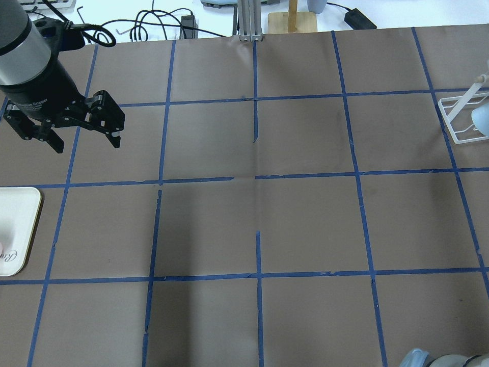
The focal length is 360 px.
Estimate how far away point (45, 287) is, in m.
0.800
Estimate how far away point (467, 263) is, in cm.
77.2
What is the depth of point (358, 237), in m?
0.806
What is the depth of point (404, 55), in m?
1.009
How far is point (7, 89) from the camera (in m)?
0.413
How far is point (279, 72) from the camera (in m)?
1.015
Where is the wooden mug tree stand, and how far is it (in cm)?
(293, 21), 114.1 cm
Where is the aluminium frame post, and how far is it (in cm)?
(249, 11), 97.3 cm
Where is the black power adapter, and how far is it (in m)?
(357, 20), 1.156 m
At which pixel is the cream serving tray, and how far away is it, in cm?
(11, 213), 87.5 cm
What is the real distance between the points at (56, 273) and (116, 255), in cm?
13.8
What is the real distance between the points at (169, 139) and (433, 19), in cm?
94.1
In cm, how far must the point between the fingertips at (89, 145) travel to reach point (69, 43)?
15.7
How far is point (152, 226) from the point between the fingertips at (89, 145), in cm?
32.5
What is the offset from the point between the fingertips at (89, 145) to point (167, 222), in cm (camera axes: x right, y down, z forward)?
6.1, 15.4, 28.0
